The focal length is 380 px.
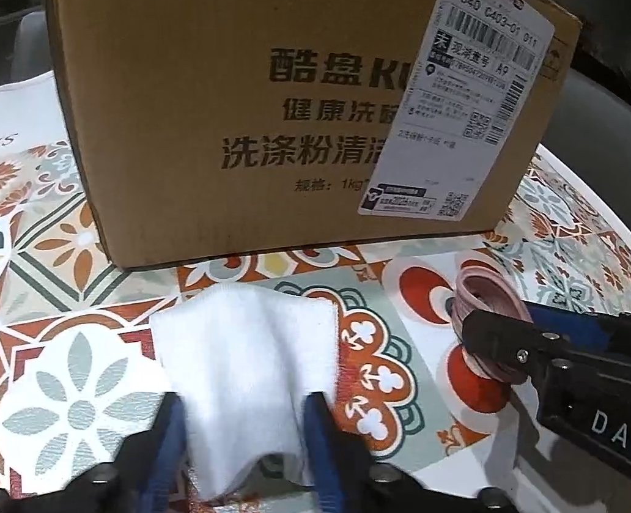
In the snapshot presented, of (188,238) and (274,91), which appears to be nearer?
(274,91)

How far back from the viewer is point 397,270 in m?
0.187

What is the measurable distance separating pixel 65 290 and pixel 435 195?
18.4 cm

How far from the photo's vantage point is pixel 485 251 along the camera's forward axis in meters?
0.217

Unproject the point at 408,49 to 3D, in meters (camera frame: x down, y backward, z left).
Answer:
(-0.077, -0.123, -0.038)

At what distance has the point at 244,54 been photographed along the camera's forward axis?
0.349ft

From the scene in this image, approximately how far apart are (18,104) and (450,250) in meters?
0.463

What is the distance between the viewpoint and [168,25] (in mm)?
91

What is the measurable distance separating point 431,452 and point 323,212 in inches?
4.31

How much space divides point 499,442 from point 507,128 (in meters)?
0.145

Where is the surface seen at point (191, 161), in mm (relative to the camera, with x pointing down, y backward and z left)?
(-35, -127, 43)

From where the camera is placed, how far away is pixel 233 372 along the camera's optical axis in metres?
0.109

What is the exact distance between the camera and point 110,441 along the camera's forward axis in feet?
0.328

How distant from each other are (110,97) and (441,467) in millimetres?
169

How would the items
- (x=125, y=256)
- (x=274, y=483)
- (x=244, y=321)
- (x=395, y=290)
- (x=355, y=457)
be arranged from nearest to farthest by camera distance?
(x=355, y=457) < (x=274, y=483) < (x=244, y=321) < (x=125, y=256) < (x=395, y=290)

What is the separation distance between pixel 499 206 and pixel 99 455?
240 millimetres

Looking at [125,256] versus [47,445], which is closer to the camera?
[47,445]

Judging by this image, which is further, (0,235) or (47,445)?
(0,235)

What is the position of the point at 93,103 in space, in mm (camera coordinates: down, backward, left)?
(-52, -97, 66)

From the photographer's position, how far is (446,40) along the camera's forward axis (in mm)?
124

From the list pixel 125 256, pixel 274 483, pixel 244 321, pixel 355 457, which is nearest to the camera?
pixel 355 457

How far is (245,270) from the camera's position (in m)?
0.167

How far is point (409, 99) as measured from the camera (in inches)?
5.48
